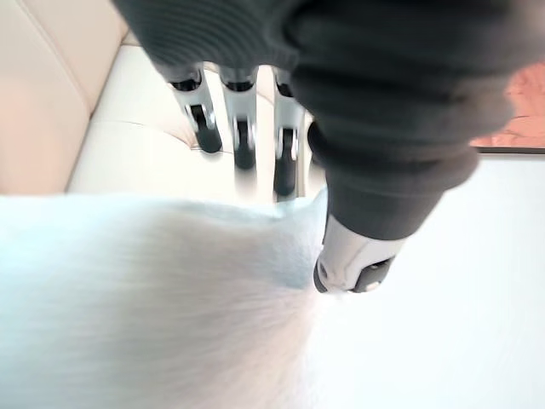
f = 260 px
(1) How far does the cushion at pixel x=153, y=298 lie from the point of view of this shot? Give it in centimeters. Number only.
Solution: 15.6
(2) How far off is the cushion at pixel x=153, y=298 from the surface at x=244, y=143? Give it in centimeters. Number only.
Solution: 11.2
(3) Say how far the surface at x=327, y=46 is from the surface at x=37, y=256. Give it in centimeters. Number only.
Solution: 19.4
(4) i need the depth for the surface at x=37, y=256
Give it in centimeters. Number only.
Solution: 15.3
